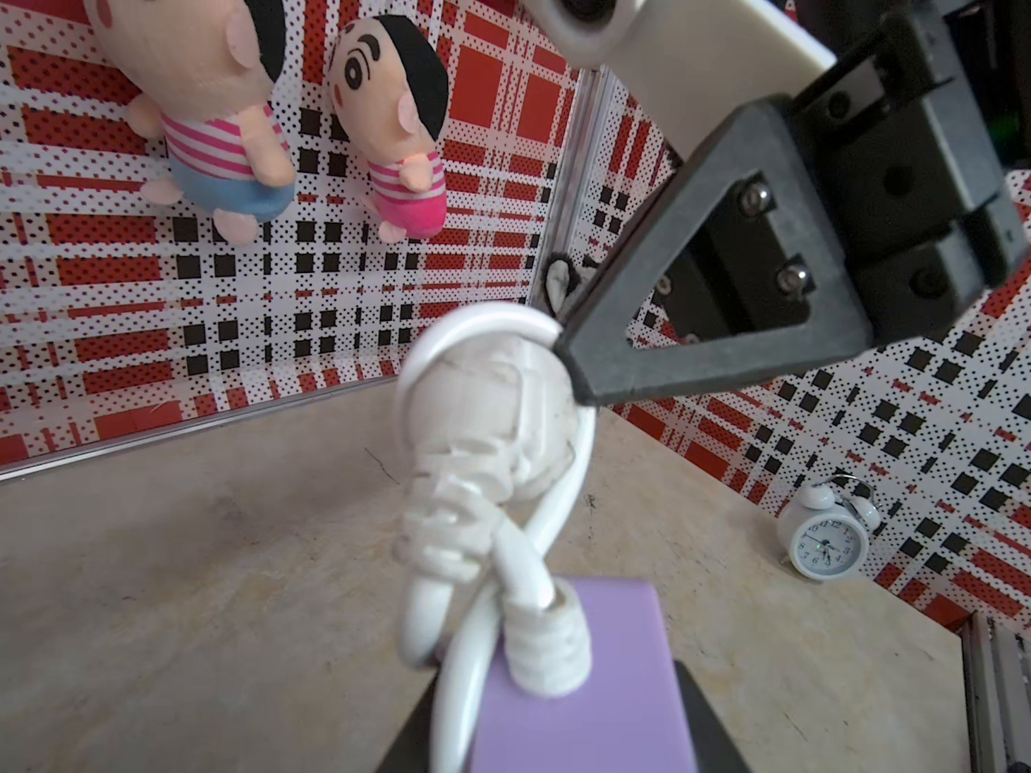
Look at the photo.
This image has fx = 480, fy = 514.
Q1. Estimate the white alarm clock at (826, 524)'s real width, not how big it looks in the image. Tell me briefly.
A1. The white alarm clock at (826, 524) is roughly 10.4 centimetres across.

